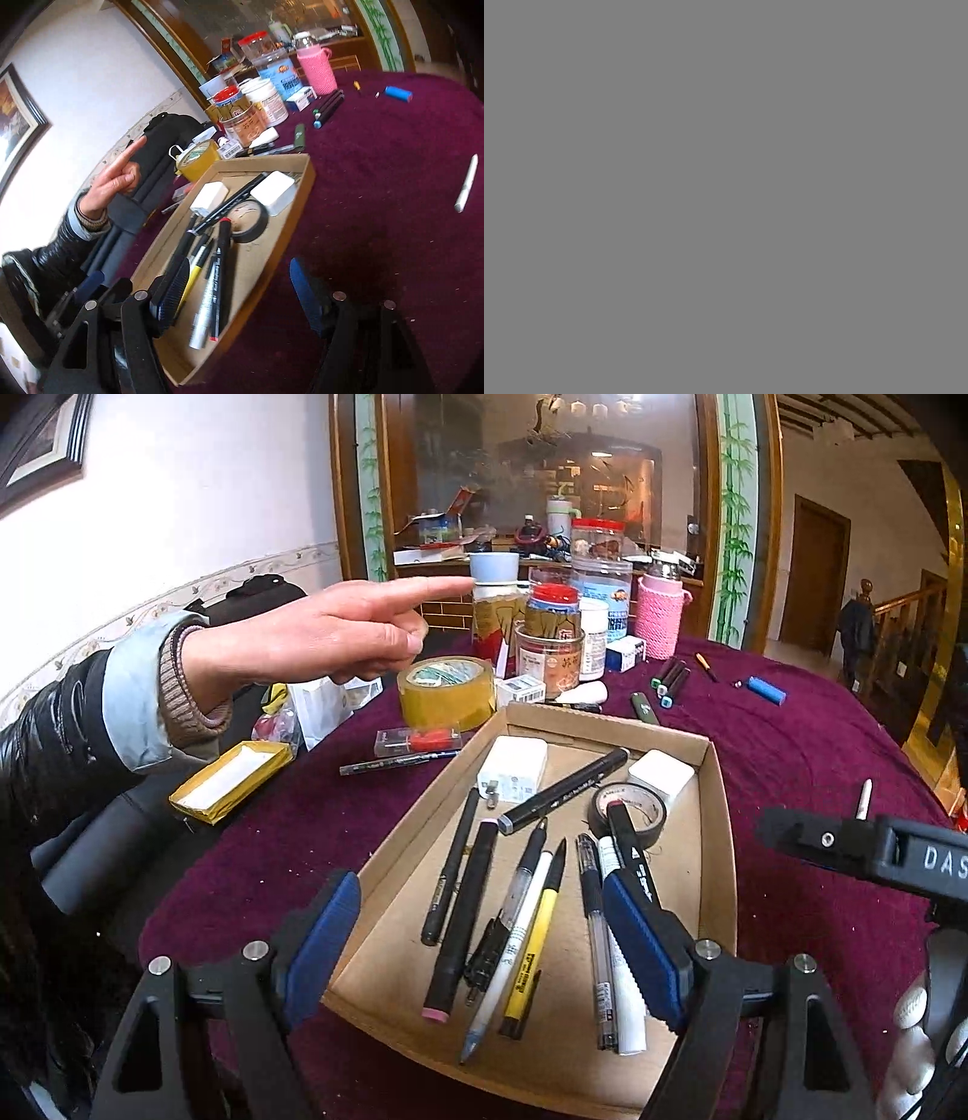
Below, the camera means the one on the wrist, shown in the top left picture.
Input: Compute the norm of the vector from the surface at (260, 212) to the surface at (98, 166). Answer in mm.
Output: 1429 mm
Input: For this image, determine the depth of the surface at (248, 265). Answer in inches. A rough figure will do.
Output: 8 in
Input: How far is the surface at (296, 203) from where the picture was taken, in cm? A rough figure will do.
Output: 19 cm
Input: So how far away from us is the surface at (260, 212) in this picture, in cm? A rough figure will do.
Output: 23 cm
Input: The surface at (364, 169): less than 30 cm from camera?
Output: yes
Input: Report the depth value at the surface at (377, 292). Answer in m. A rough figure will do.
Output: 0.12 m
